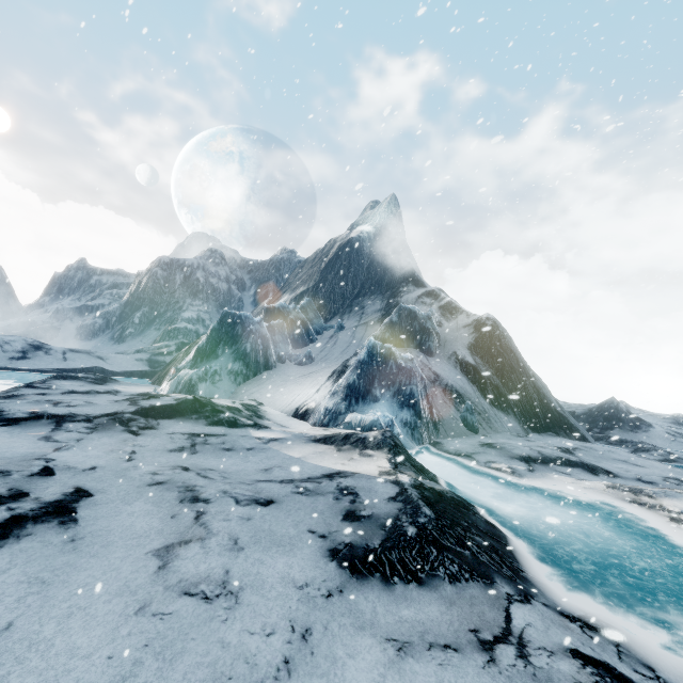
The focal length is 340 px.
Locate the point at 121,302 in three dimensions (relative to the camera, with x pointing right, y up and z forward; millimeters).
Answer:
(-44123, 7799, 68375)

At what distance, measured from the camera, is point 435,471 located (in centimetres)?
1523

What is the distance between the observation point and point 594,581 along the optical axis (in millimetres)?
7664

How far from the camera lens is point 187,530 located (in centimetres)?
662

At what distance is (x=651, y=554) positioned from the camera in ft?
30.9

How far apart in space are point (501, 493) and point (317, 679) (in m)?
11.4

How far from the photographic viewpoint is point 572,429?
2834 cm

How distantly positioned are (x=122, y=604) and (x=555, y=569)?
343 inches

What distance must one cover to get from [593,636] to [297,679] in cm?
473

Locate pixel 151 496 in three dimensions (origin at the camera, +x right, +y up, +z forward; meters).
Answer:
(-4.47, -3.64, 8.02)

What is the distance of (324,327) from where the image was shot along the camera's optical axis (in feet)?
133

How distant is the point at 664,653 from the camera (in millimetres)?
5430

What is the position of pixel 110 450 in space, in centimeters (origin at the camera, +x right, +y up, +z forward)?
(-707, -335, 1045)

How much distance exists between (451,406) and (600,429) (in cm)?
2237

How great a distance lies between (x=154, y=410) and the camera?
14594mm

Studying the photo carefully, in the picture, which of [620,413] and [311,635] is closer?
[311,635]

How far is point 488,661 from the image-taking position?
4.50m

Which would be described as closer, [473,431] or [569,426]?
[473,431]

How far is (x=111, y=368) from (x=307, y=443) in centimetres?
3691

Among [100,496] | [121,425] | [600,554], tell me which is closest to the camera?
[100,496]

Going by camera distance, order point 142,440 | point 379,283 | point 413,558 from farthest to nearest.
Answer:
point 379,283 > point 142,440 > point 413,558

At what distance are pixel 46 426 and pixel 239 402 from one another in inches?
387

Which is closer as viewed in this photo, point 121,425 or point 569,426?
point 121,425
